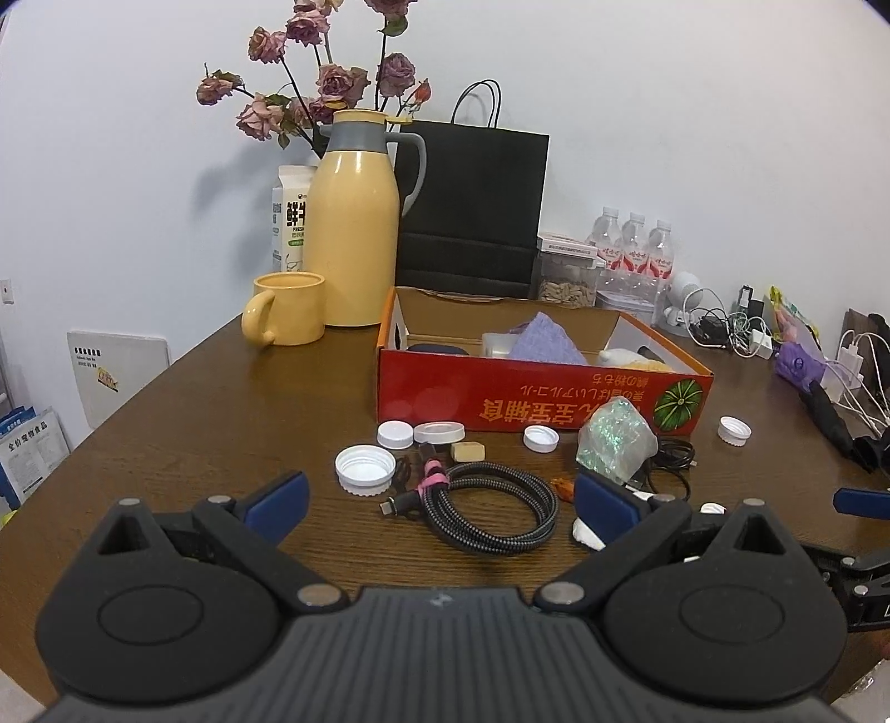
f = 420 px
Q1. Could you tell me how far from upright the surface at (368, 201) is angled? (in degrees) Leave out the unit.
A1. 9

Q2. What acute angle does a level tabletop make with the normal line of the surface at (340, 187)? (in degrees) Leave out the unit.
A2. 15

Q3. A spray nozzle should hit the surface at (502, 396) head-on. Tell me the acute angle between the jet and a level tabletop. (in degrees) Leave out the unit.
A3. 4

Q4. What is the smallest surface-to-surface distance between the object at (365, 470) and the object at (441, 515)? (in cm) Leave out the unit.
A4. 2.9

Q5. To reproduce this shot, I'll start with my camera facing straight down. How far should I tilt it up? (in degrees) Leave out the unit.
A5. 68

